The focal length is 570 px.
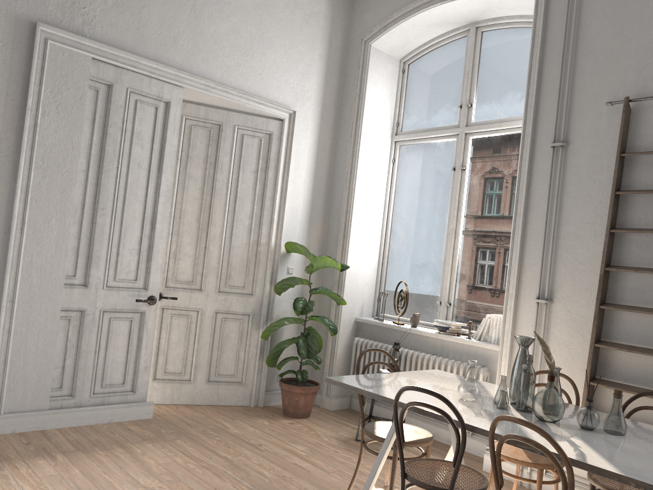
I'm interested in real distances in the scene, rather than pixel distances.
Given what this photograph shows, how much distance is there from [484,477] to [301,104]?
3975mm

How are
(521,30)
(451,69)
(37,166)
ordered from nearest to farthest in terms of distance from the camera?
(37,166)
(521,30)
(451,69)

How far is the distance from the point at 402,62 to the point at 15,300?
4.36 metres

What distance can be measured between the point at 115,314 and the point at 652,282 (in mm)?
3926

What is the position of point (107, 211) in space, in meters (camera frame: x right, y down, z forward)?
(-1.73, -0.30, 4.46)

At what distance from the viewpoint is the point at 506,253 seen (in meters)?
4.99

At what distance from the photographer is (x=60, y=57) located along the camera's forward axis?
163 inches

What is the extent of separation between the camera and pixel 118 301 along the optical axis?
4.56 metres

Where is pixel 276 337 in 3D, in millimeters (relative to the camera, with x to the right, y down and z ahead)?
(-499, 870, 5635)

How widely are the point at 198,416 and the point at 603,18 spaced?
4502mm

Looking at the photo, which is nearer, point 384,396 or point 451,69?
point 384,396

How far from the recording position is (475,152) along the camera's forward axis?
17.5 feet

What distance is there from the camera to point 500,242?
5046 millimetres

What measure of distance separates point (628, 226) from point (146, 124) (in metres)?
3.72

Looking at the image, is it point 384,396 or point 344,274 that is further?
point 344,274

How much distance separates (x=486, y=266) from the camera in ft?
16.8

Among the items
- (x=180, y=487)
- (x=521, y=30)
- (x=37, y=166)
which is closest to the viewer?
(x=180, y=487)

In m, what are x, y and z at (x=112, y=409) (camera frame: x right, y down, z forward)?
(-1.71, 1.28, 4.53)

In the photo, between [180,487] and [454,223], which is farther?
[454,223]

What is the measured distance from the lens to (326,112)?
591cm

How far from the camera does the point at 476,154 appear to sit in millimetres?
5329

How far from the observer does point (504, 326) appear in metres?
4.37

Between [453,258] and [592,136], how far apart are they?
1.75 m
